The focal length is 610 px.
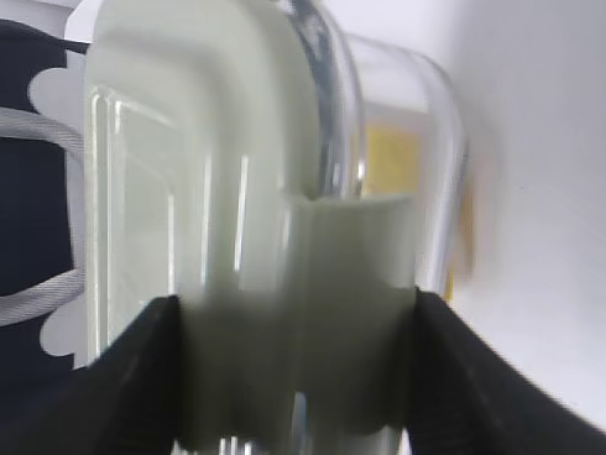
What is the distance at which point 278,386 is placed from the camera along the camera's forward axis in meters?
0.090

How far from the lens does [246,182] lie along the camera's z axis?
0.088m

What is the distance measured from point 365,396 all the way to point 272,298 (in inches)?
0.91

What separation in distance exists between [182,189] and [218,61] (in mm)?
22

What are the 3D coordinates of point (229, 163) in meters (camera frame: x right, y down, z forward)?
(-0.011, -0.009, 0.089)

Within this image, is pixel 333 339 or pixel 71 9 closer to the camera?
pixel 333 339

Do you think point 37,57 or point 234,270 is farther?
point 37,57

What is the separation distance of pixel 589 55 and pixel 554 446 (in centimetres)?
17.1

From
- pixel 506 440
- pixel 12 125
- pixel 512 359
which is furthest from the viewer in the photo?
pixel 12 125

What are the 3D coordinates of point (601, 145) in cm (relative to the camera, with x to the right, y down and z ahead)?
(9.9, -2.7, 20.3)

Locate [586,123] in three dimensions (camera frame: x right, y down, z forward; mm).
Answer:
(96, -36, 207)

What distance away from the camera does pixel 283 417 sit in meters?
0.090

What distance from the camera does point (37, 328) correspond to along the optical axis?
331mm

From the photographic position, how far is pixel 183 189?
0.100 metres

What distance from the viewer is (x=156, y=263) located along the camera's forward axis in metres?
0.115

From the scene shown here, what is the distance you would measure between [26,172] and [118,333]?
0.221 metres

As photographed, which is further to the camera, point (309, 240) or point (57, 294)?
point (57, 294)

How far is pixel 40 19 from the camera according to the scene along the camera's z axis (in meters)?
0.850

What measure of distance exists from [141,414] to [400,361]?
0.043 m

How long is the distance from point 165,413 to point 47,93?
27.9 centimetres

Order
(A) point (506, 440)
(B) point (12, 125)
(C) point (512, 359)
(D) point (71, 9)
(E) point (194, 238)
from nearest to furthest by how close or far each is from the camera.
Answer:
(A) point (506, 440), (E) point (194, 238), (C) point (512, 359), (B) point (12, 125), (D) point (71, 9)

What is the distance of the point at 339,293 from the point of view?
8.9cm

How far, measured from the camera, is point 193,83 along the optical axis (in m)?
0.093
